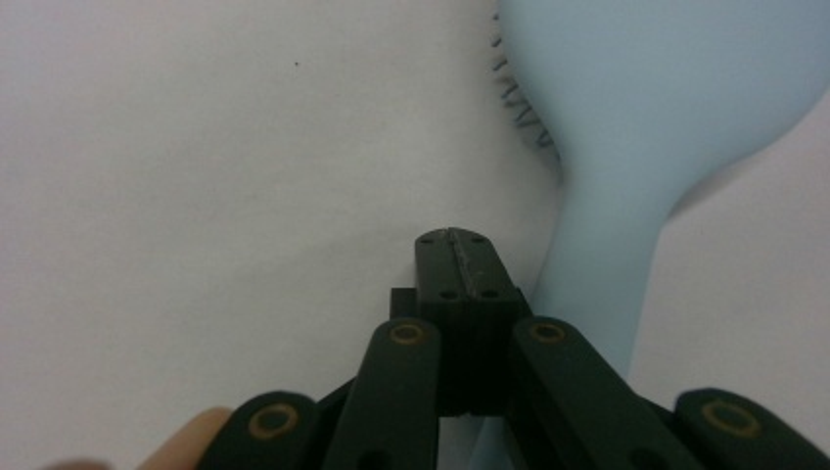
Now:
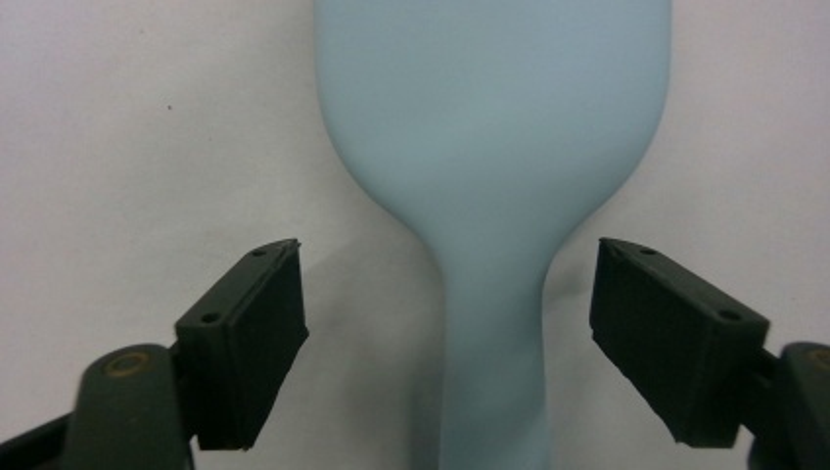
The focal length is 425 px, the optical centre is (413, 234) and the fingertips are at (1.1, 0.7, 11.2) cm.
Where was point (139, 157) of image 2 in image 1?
[264, 113]
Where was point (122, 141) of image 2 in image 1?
[246, 97]
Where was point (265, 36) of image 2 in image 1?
out of view
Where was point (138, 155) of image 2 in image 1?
[262, 111]
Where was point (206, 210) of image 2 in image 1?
[331, 166]
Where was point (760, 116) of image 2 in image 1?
out of view
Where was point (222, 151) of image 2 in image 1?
[349, 107]
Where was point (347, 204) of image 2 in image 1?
[478, 161]
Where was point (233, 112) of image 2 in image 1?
[362, 69]
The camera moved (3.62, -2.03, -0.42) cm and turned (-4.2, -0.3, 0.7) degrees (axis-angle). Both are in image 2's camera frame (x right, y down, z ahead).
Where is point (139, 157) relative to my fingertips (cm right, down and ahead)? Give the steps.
Match in image 1: (264, 113)
Lens distortion: small
With the camera's turn undone = (264, 113) rotated by (4.2, 0.3, -0.7) degrees = (261, 81)
Disparity in x = 261 - 139 = 122 px
Pixels from centre = 261 - 413 = -152 px
Depth = (focal length · move right - pixels from centre · move ahead) / disparity = (425 · 3.62 - (-152) · (-0.42)) / 122 = (1538.5 - 63.84) / 122 = 1474.66 / 122 = 12.1 cm
Right of the camera = (x - centre x) · depth / focal length = (139 - 413) · 12.1 / 425 = -7.8 cm
Down from the camera = (y - centre y) · depth / focal length = (157 - 234) · 12.1 / 425 = -2.2 cm
Offset = (right, down, depth) - fingertips = (-7.8, -2.2, 12.1) - (1.1, 0.7, 11.2) = (-8.9, -2.9, 0.9) cm
Between the fingers? no
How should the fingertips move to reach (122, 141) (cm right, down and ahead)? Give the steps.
Match in image 1: (246, 97)
Lens distortion: small
With the camera's turn undone = (246, 97) rotated by (4.2, 0.3, -0.7) degrees = (242, 64)
Disparity in x = 242 - 122 = 120 px
Pixels from centre = 242 - 413 = -171 px
Depth = (focal length · move right - pixels from centre · move ahead) / disparity = (425 · 3.62 - (-171) · (-0.42)) / 120 = (1538.5 - 71.82) / 120 = 1466.68 / 120 = 12.2 cm
Right of the camera = (x - centre x) · depth / focal length = (122 - 413) · 12.2 / 425 = -8.4 cm
Down from the camera = (y - centre y) · depth / focal length = (141 - 234) · 12.2 / 425 = -2.7 cm
Offset = (right, down, depth) - fingertips = (-8.4, -2.7, 12.2) - (1.1, 0.7, 11.2) = (-9.5, -3.4, 1.0) cm
Between the fingers? no
